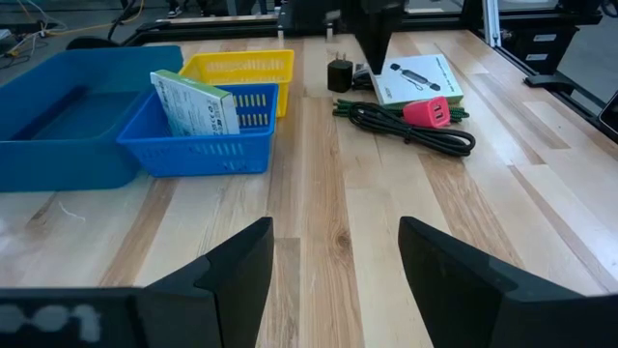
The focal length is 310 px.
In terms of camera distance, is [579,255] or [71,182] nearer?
[579,255]

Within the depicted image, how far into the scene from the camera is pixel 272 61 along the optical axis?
471mm

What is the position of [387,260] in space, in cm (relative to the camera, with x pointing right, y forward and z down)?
(6.3, 25.7, 6.9)

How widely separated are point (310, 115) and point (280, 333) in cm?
29.2

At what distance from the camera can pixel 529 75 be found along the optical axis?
0.51m

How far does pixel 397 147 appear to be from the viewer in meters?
0.37

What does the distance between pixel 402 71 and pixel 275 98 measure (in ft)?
0.64

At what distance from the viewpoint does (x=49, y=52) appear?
3.39 meters

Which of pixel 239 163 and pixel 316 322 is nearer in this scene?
pixel 316 322

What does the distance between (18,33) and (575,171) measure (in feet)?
16.57

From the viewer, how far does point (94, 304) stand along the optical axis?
0.04 meters

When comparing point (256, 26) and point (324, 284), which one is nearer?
point (324, 284)

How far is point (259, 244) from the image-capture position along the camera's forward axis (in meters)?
0.09

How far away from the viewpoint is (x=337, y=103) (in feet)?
1.40

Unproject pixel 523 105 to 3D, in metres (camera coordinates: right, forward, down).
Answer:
(0.299, 0.436, -0.100)

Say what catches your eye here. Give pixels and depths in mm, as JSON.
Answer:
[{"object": "pale green pack", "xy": [193, 104], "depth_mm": 320}]

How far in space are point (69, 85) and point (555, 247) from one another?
2.123 ft

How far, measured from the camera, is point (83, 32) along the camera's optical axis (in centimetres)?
345.1
